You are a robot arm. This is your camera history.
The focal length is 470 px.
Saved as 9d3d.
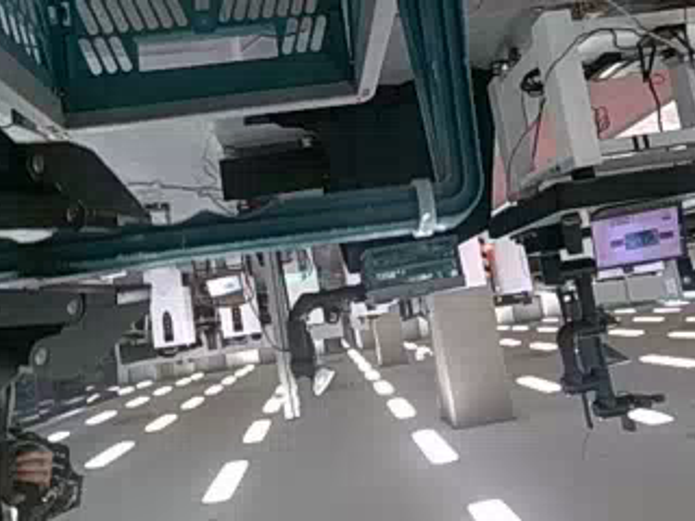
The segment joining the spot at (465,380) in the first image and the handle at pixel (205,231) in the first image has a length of 16.8 feet.
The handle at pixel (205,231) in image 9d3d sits 0.4 feet from the camera.
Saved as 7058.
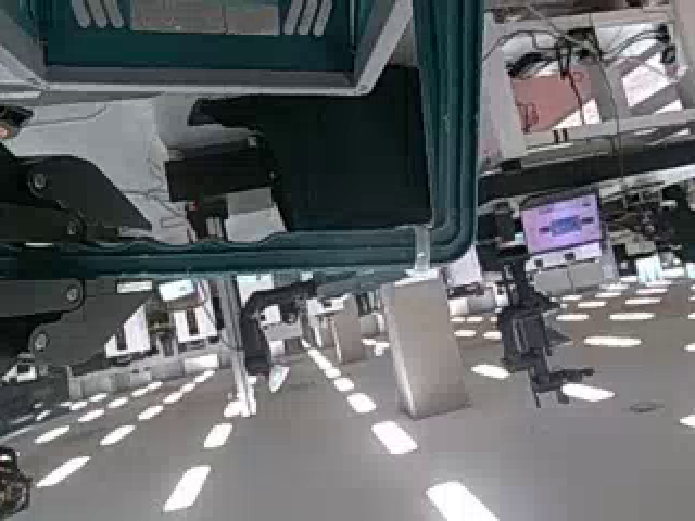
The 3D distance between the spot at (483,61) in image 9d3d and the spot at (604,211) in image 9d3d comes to 2.8 feet.
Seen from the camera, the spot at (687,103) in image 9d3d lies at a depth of 6.7 feet.
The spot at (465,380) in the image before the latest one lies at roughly 16.1 feet from the camera.
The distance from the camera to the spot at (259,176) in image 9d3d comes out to 8.5 feet.
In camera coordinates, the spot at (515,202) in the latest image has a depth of 5.9 feet.
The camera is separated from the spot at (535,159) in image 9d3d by 6.3 feet.
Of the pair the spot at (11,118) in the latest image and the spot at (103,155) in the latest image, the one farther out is the spot at (103,155) in the latest image.
